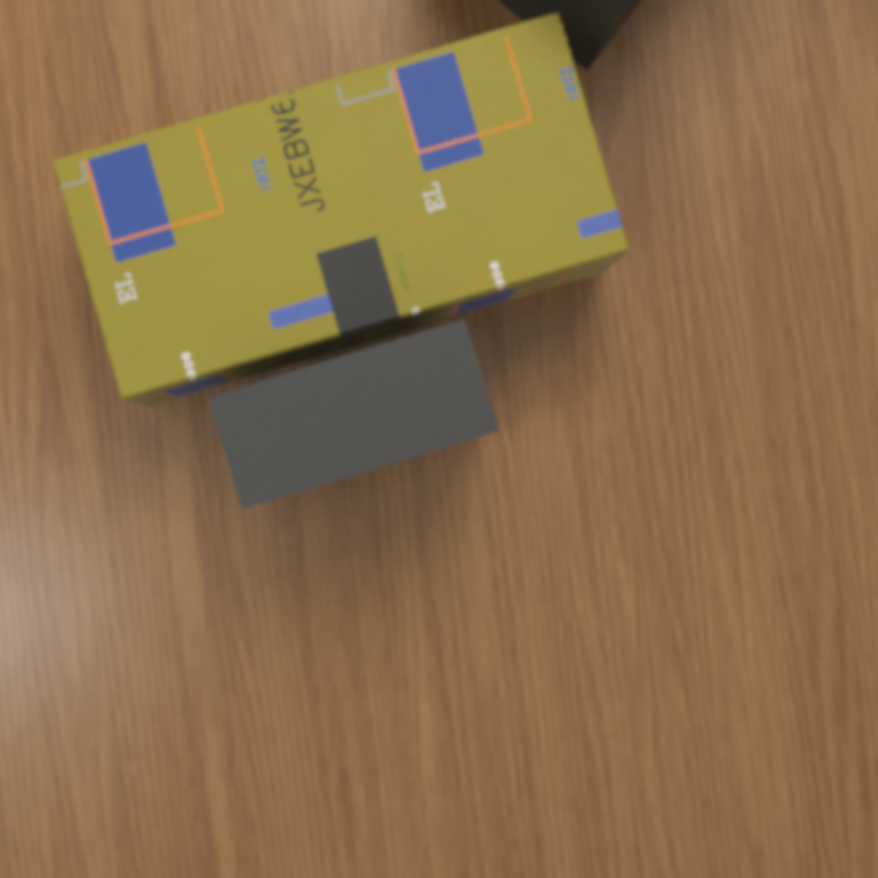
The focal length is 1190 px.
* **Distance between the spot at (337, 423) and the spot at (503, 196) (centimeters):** 8.8 cm
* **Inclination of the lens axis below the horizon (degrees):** 87 deg
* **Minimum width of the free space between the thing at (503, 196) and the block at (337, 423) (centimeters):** 0.7 cm
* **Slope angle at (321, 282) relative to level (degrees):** 0 deg
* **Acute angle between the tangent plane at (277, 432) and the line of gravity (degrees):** 90 deg
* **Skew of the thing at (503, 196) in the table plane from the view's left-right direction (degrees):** 16 deg
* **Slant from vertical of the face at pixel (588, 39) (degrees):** 0 deg
